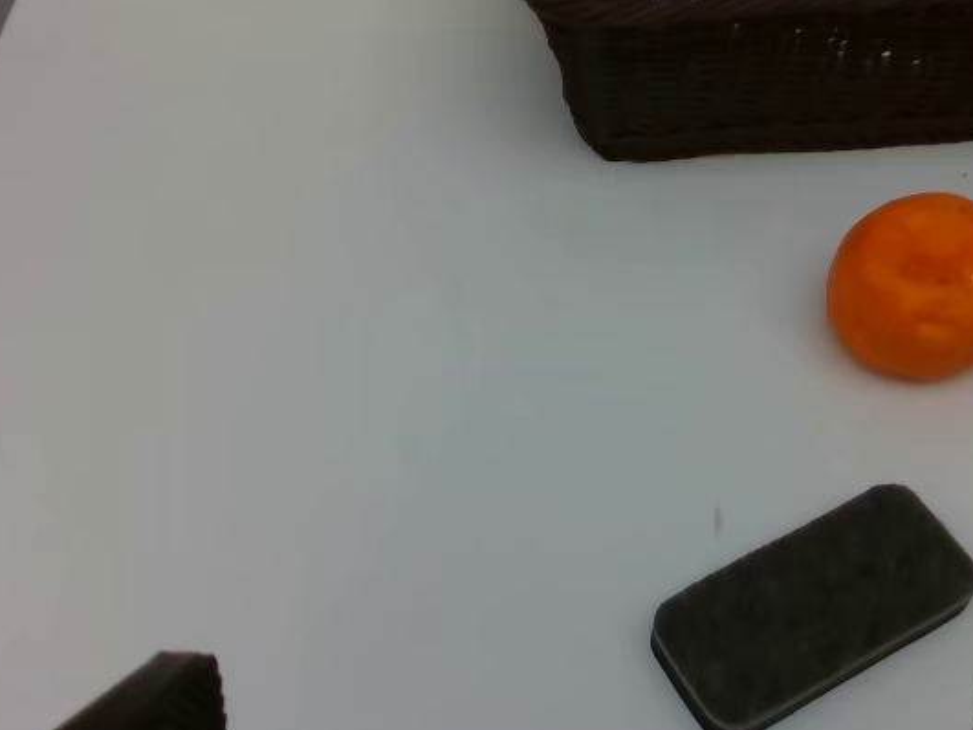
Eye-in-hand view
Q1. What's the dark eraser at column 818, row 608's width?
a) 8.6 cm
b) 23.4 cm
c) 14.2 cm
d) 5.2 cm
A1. d

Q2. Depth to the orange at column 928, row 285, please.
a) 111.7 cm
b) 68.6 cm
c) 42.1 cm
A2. c

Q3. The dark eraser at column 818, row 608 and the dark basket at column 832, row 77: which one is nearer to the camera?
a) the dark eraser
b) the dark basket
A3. a

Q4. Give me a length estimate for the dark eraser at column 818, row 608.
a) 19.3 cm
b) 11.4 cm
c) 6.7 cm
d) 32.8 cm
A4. b

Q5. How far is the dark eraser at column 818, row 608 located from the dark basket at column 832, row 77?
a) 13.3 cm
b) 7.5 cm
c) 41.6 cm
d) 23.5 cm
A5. d

